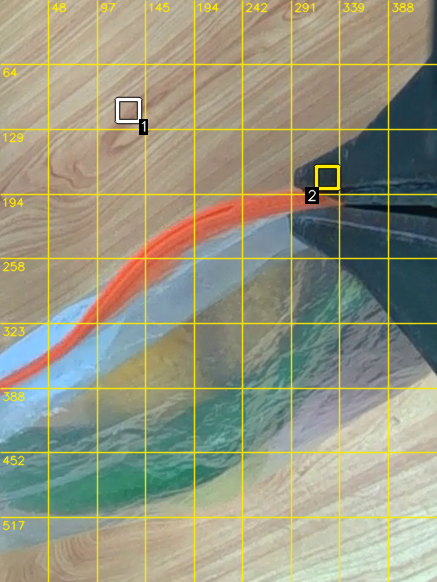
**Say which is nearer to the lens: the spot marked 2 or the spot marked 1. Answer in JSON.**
{"estimate": "spot marked 2"}

